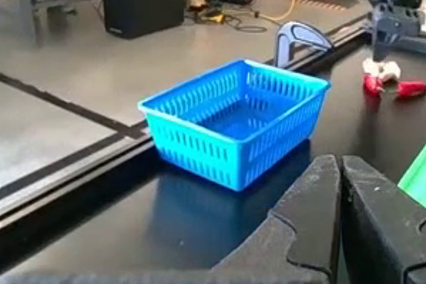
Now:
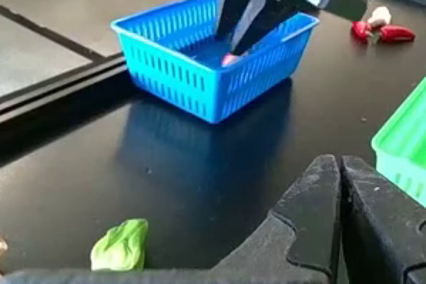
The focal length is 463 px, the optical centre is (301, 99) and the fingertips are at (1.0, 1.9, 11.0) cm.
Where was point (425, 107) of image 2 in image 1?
out of view
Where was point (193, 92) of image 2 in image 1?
[217, 162]
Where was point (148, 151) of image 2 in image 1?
[179, 223]
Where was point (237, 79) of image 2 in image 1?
[257, 147]
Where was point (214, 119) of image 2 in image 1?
[238, 187]
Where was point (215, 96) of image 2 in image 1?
[238, 165]
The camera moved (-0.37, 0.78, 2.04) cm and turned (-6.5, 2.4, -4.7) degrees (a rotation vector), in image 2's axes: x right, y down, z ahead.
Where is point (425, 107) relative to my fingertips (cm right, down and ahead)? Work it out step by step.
In image 1: out of view, so can't triangulate
Estimated depth ≈ 36.2 cm
Right of the camera = (x - centre x) × depth / focal length = (425 - 301) × 36.2 / 463 = 9.7 cm
Down from the camera = (y - centre y) × depth / focal length = (107 - 99) × 36.2 / 463 = 0.6 cm
From the fingertips = (right, down, depth) - fingertips = (9.7, 0.6, 36.2) - (1.0, 1.9, 11.0) = (8.7, -1.3, 25.2) cm
Is that point where the fingertips would close? no
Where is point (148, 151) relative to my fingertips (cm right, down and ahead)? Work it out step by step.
In image 1: (179, 223)
Lens distortion: small
With the camera's turn undone = (179, 223) rotated by (6.5, -2.4, 4.7) degrees = (153, 158)
Disparity in y = 158 - 151 = 7 px, too small to triangulate
Estimated depth ≈ 31.6 cm
Right of the camera = (x - centre x) × depth / focal length = (148 - 301) × 31.6 / 463 = -10.4 cm
Down from the camera = (y - centre y) × depth / focal length = (151 - 99) × 31.6 / 463 = 3.5 cm
From the fingertips = (right, down, depth) - fingertips = (-10.4, 3.5, 31.6) - (1.0, 1.9, 11.0) = (-11.4, 1.6, 20.6) cm
Is that point where the fingertips would close? no
